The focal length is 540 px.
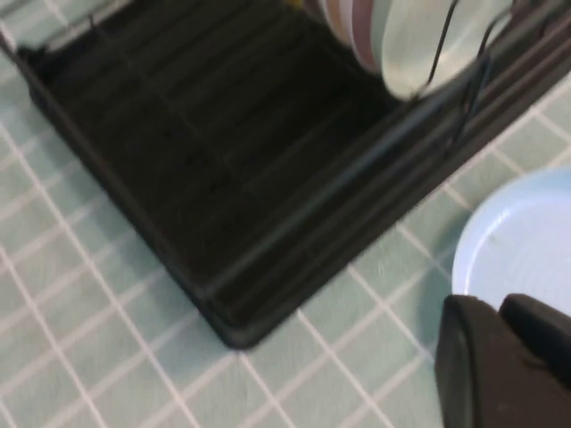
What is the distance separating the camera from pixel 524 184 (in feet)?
1.345

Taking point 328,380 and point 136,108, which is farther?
point 136,108

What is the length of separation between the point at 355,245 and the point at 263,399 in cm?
12.8

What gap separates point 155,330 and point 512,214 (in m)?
0.278

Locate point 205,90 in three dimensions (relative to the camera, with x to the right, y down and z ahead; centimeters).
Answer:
(-7.2, -11.3, 47.6)

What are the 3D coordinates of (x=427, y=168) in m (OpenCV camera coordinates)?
(0.109, -0.040, 0.425)

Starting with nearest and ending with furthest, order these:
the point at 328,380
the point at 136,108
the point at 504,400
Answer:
the point at 504,400 < the point at 328,380 < the point at 136,108

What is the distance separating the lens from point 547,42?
0.438 meters

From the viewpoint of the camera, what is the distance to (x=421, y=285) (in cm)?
39.5

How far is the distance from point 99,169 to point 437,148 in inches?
10.70

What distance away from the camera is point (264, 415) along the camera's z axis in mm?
366

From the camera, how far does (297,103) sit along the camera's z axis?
455 mm

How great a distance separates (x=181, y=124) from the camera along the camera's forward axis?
0.465m

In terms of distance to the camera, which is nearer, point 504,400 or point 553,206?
point 504,400

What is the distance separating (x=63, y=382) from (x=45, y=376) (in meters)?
0.015

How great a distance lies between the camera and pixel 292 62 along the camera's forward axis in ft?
1.554

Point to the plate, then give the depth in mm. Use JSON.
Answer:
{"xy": [434, 45], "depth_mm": 388}

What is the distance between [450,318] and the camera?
0.106 m
